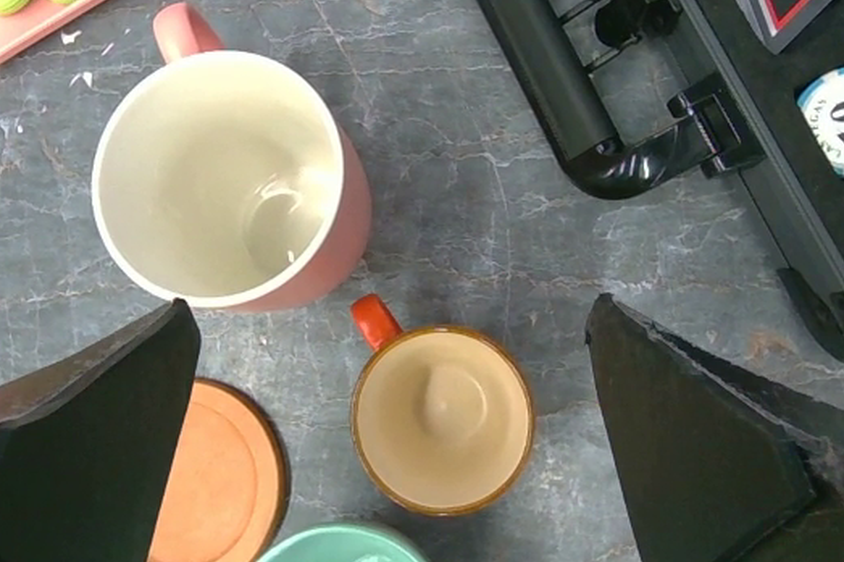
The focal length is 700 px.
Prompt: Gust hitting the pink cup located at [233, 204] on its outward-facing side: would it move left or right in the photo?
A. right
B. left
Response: A. right

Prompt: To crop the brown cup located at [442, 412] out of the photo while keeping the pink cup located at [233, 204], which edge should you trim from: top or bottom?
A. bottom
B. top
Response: A. bottom

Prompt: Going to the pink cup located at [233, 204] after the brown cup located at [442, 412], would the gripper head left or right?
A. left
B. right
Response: A. left

